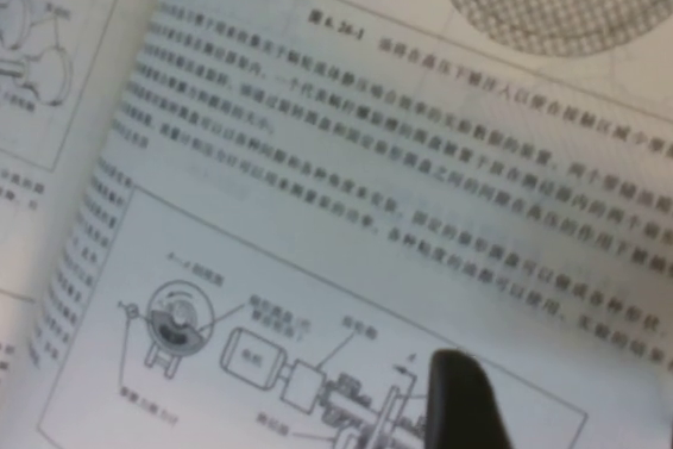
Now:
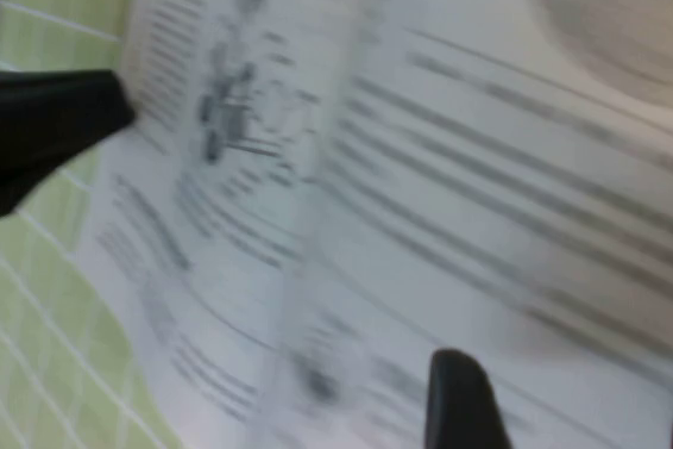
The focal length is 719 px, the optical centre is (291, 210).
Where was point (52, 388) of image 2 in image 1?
out of view
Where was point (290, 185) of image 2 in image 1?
[32, 108]
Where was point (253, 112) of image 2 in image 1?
out of view
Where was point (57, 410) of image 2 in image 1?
out of view
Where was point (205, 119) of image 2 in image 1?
out of view
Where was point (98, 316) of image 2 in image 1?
out of view
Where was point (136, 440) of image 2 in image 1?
out of view
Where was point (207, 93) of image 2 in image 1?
out of view
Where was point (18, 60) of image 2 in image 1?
out of view
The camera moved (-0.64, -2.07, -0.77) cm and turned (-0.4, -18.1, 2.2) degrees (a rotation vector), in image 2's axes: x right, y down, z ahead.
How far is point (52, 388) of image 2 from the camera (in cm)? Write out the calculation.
Same point in image 1: out of view, so can't triangulate
Depth ~ 39.9 cm
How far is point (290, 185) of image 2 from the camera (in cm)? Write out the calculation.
Same point in image 1: (32, 108)
Lens distortion: small
Without the rotation = (32, 108) rotated by (0.4, 18.1, -2.2) degrees = (266, 114)
Shift in y = 114 - 185 = -71 px
Pixels from centre = 114 - 210 = -96 px
Depth = (focal length * move down - pixels from centre * move ahead) / shift = (719 * (-2.07) - (-96) * (-0.77)) / (-71) = (-1488.33 - 73.92) / (-71) = -1562.25 / (-71) = 22.0 cm
